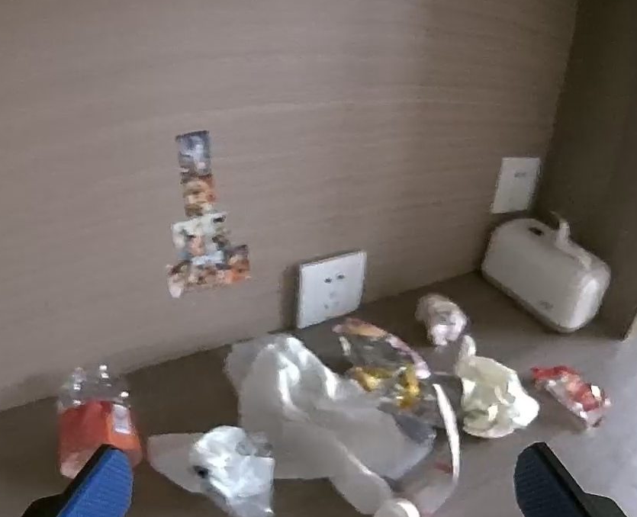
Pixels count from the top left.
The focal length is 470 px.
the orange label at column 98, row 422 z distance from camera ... 0.35 m
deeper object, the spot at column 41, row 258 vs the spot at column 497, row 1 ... the spot at column 497, row 1
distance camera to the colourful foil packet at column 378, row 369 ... 0.44 m
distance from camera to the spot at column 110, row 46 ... 0.31 m
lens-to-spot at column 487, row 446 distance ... 0.40 m
